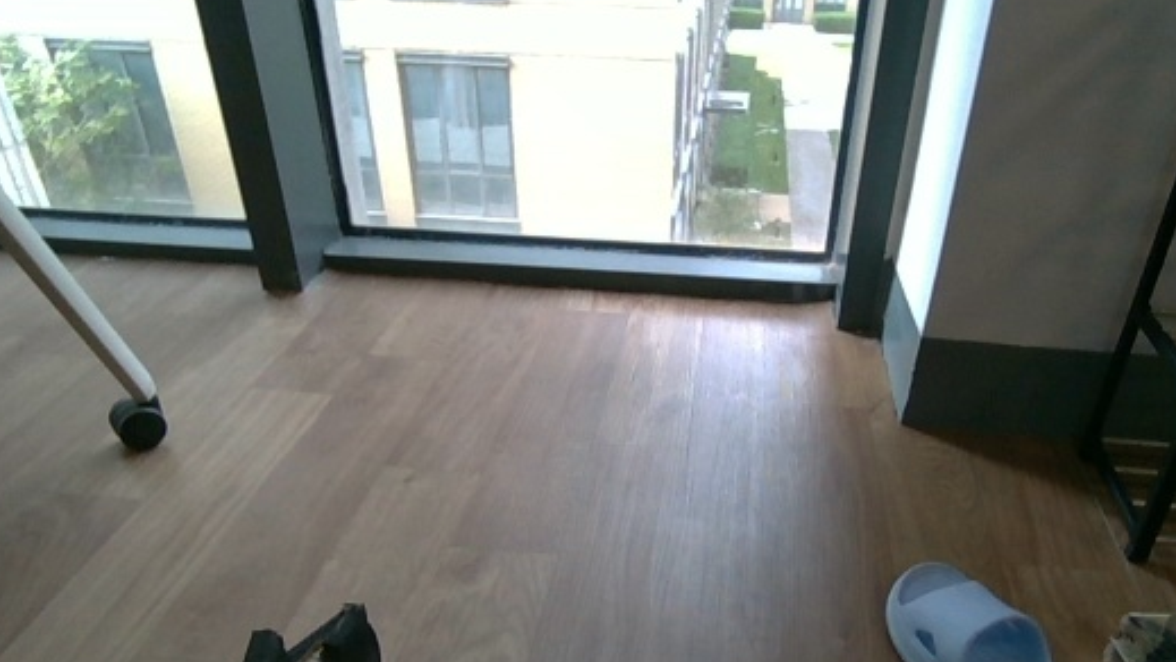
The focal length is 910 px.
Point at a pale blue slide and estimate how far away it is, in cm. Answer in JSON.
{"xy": [977, 651], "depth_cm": 71.9}
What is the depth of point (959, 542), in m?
0.930
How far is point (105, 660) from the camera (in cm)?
79.2
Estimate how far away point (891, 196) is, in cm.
120.5
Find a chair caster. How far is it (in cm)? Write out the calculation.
Location: (137, 422)
Edges: (129, 399), (148, 450)
Apparent span = sqrt((148 - 129)^2 + (450 - 399)^2) = 54 px
Physical span: about 6.3 cm
Distance = focal length * physical span / apparent span = 910 * 6.3 / 54 = 106.2 cm
